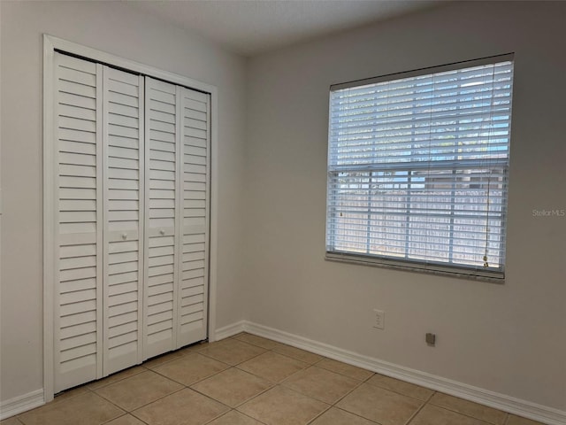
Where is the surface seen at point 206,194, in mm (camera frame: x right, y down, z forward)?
(-613, -145, 3186)

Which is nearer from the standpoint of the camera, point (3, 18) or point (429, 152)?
point (3, 18)

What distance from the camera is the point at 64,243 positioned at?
90.8 inches

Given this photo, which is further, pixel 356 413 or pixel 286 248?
pixel 286 248

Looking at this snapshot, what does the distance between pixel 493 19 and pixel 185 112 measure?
208cm

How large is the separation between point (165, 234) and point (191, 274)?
0.43m

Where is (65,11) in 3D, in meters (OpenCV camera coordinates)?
(-1.23, -1.14, 2.26)

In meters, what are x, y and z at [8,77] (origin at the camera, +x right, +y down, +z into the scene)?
(-1.42, -0.70, 2.06)

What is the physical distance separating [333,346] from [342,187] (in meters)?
1.20

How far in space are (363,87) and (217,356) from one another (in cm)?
224

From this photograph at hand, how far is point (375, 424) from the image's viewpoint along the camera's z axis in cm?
212

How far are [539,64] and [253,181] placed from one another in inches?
85.8

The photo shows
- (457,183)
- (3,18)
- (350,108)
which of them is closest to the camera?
(3,18)

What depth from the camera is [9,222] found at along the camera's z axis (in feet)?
6.84

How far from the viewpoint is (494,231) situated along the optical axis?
2.32 m

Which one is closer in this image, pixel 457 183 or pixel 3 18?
pixel 3 18

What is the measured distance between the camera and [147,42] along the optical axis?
2.69m

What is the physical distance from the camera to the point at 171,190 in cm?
290

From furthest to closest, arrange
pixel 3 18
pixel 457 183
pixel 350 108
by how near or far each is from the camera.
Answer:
pixel 350 108 > pixel 457 183 > pixel 3 18

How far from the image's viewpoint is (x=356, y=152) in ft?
9.36

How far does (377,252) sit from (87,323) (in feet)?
6.35

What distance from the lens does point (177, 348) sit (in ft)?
9.96

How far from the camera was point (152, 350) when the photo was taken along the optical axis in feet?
9.36
